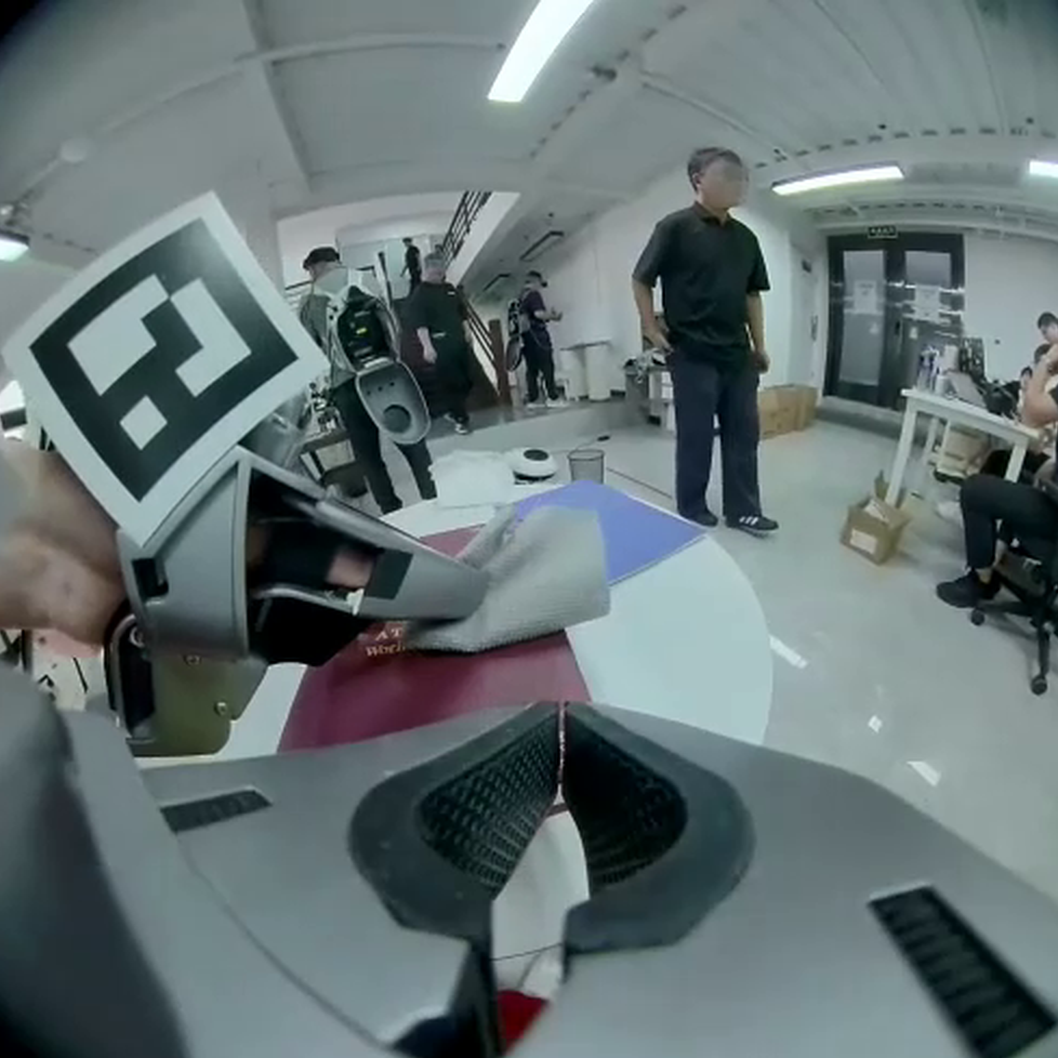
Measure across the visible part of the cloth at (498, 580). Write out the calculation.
True size: about 6.5 cm
Opposite edges: (485, 526), (514, 641)
Size in pixels = sqrt((514 - 485)^2 + (641 - 526)^2) = 119 px
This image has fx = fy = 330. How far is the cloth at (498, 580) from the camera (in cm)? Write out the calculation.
Distance from the camera = focal length * true size / size in pixels = 330 * 6.5 / 119 = 18.0 cm
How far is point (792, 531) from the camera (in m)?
1.463
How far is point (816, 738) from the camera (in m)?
0.651
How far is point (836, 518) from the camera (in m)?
1.499
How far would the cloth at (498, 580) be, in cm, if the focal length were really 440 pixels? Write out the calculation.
Distance from the camera = focal length * true size / size in pixels = 440 * 6.5 / 119 = 24.0 cm
